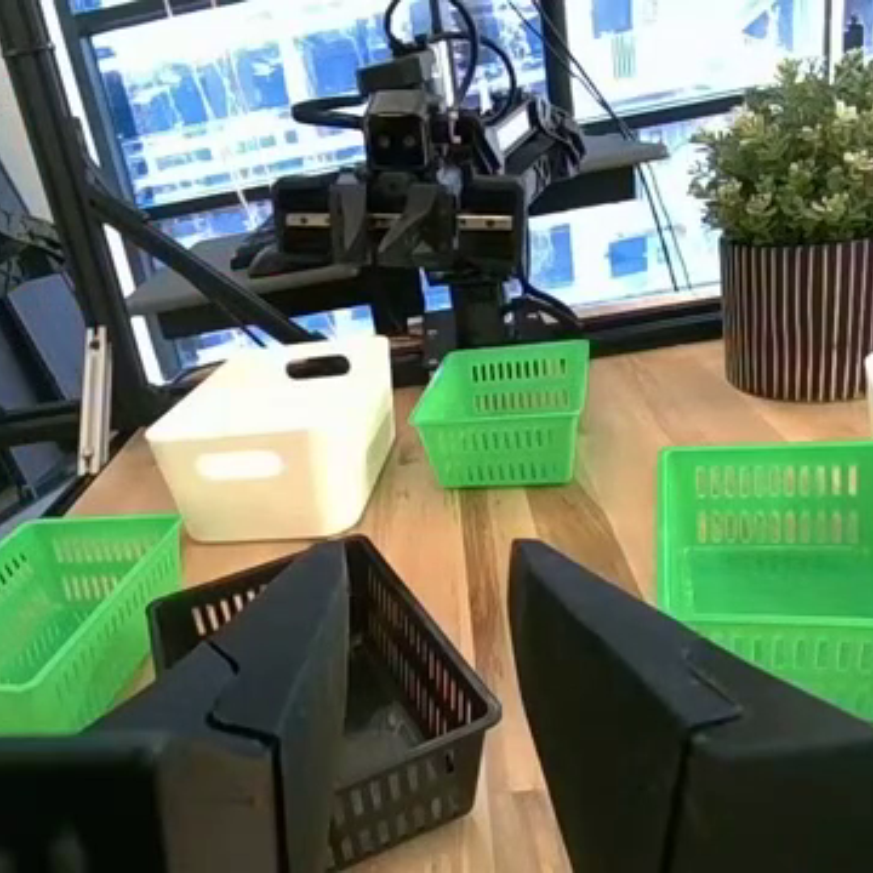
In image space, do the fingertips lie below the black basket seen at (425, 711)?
No
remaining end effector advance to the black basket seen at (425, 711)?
Approximately 6.8 in
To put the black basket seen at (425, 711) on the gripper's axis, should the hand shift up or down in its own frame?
Down
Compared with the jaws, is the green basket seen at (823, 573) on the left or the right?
Right
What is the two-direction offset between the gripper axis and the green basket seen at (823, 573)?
8.6 in right; 5.5 in down
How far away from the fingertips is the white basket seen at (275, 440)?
Approximately 14.3 in
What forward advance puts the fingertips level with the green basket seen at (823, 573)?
Approximately 9.4 in
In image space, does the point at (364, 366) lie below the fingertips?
No
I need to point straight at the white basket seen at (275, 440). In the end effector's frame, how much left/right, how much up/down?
2.3 in left; 4.3 in down
